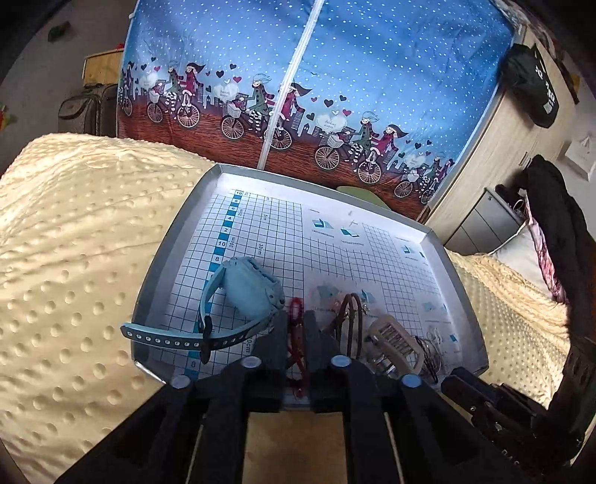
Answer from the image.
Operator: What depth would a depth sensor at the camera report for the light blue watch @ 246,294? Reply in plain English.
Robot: 15.4 cm or so.
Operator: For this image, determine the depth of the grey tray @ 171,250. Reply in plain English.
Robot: The grey tray @ 171,250 sits about 17.4 cm away.
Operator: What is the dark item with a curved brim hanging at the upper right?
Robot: It is a black cap.
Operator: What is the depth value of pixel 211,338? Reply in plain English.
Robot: I'd say 11.6 cm.
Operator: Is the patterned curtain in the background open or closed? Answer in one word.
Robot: Closed
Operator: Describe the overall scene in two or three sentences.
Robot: A shallow tray with a grid-patterned base rests on a cream, dotted bedspread, holding a light blue watch and some cords and other small items. Black gripper fingers reach in from the bottom of the view. Behind the bed hangs blue fabric printed with people riding bicycles, with wooden furniture and dark clothing off to the right.
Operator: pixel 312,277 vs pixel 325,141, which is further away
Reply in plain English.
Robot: Pixel 325,141 is the more distant one.
